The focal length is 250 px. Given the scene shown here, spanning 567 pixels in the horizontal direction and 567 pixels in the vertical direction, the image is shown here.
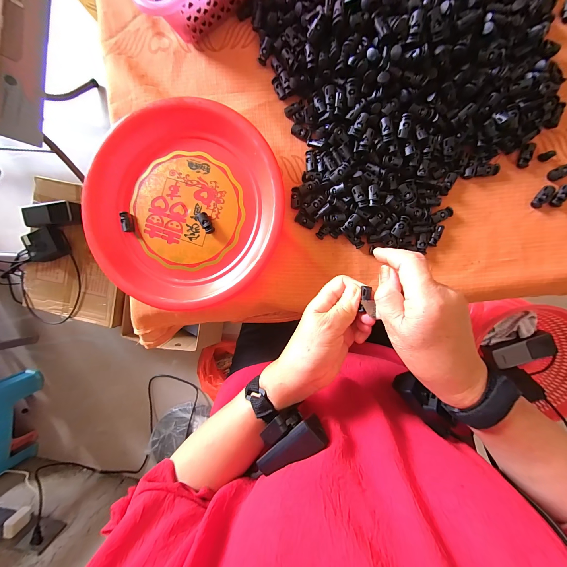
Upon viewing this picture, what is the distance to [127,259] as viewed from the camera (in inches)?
13.26

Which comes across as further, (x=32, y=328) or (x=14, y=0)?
(x=32, y=328)

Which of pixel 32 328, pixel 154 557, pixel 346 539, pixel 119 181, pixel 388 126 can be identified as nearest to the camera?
pixel 346 539

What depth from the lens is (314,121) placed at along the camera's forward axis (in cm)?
32.0

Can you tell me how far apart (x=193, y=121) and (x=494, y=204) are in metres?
0.40

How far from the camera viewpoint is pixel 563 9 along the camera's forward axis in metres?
0.29

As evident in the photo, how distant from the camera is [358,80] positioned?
0.29m

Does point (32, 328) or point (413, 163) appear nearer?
point (413, 163)

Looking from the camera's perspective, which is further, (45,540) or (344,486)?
(45,540)

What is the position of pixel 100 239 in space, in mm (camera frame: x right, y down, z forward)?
(-243, -59, 330)

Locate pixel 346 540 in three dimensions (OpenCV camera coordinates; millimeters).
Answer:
(42, 170, 164)

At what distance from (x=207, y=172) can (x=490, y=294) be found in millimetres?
408

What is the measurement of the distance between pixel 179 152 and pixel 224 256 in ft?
0.51

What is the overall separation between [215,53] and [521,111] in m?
0.39

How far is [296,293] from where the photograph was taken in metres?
0.34

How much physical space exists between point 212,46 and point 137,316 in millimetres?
390

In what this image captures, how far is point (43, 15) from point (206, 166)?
0.52 metres

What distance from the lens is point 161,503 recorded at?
23.6 cm

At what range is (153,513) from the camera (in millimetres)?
227

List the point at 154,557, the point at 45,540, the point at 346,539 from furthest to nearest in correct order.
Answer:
the point at 45,540 → the point at 154,557 → the point at 346,539

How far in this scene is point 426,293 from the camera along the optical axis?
207 millimetres

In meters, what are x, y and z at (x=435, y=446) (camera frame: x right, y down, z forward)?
(0.147, 0.158, 0.241)

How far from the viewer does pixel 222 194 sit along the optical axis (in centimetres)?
32.7
